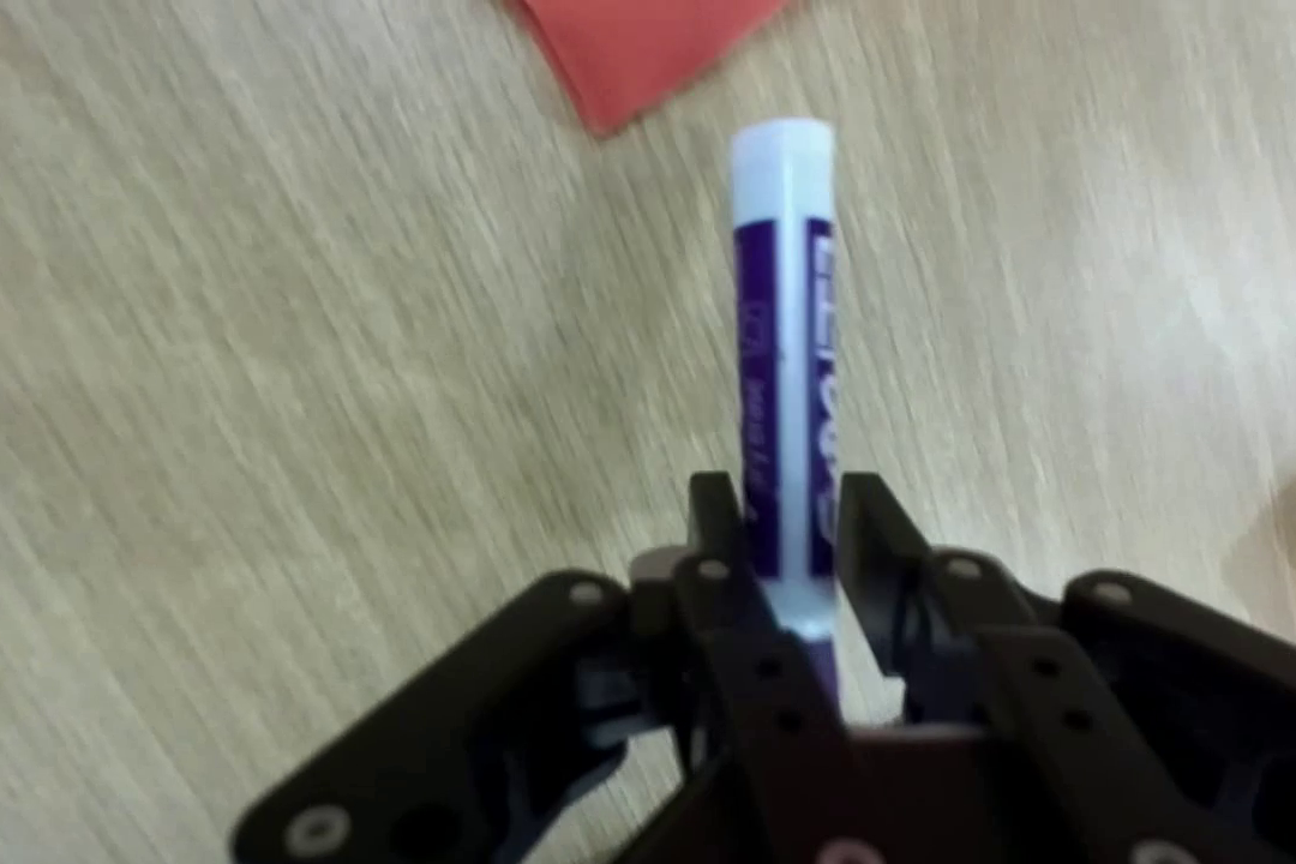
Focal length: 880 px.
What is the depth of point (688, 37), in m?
0.160
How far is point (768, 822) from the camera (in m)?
0.073
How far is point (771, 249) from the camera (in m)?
0.143
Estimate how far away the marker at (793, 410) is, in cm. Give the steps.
True size ~ 1.6 cm
Endpoints: (741, 412), (836, 409)
Size in the image = sqrt((836 - 741)**2 + (412 - 409)**2) = 95 px
Depth = focal length * true size / size in the image = 880 * 1.6 / 95 = 14.8 cm
